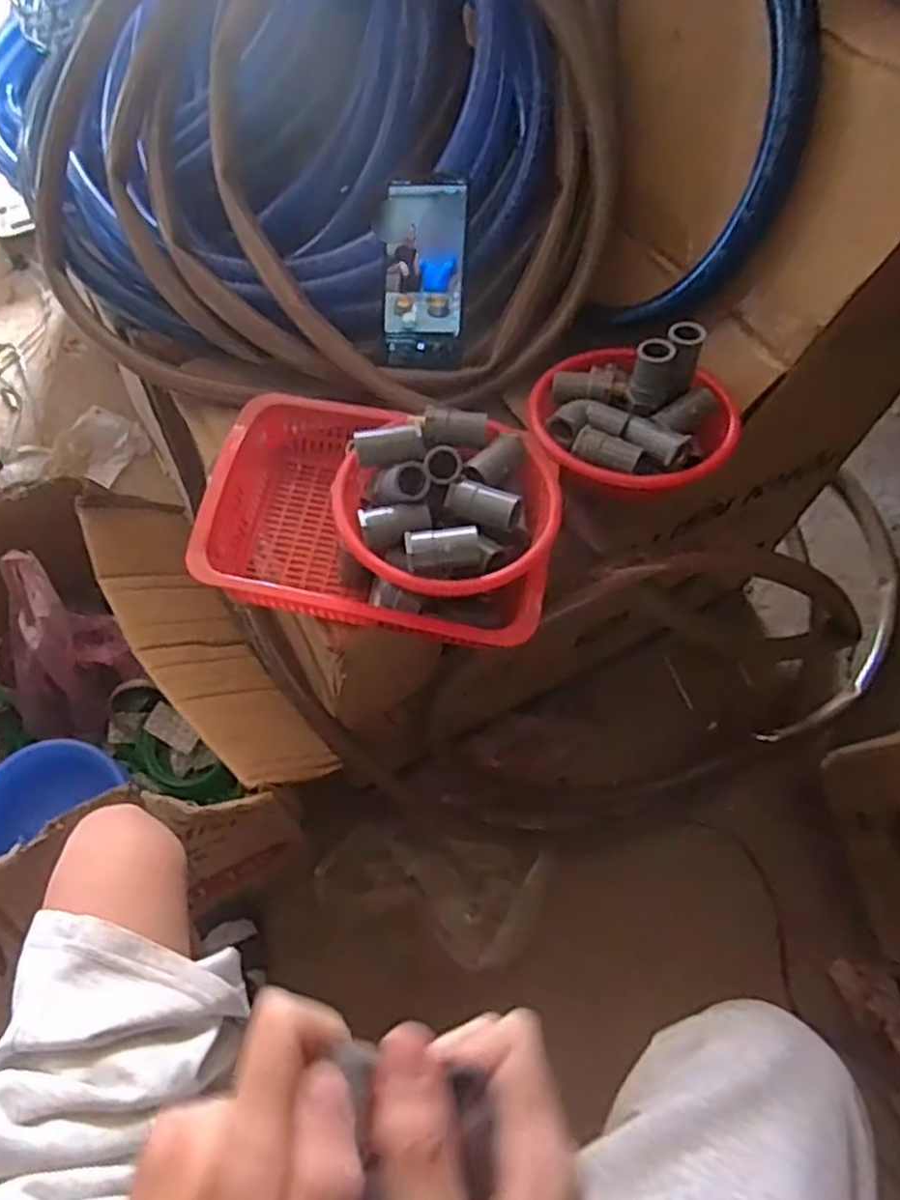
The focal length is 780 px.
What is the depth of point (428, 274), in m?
0.706
